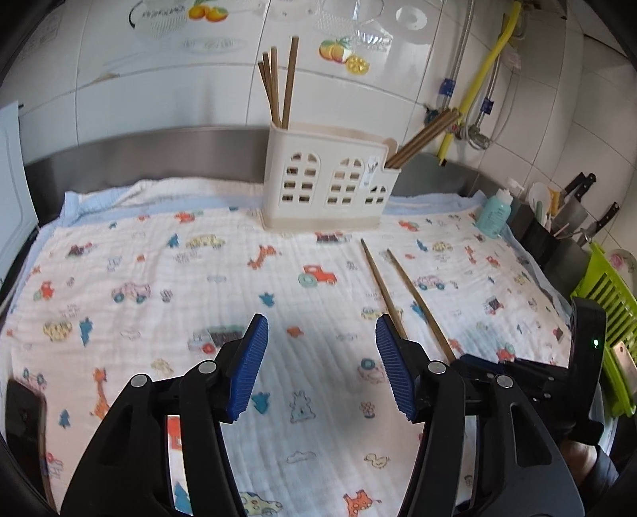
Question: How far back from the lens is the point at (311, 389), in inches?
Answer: Approx. 7.2 inches

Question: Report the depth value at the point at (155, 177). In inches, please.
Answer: Approx. 12.9 inches

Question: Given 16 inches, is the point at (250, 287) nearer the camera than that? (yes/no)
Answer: Yes

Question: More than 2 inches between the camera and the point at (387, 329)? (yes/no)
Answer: Yes

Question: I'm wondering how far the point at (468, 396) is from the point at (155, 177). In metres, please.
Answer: Approx. 0.461 metres

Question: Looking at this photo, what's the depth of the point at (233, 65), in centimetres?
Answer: Approx. 27.8 centimetres

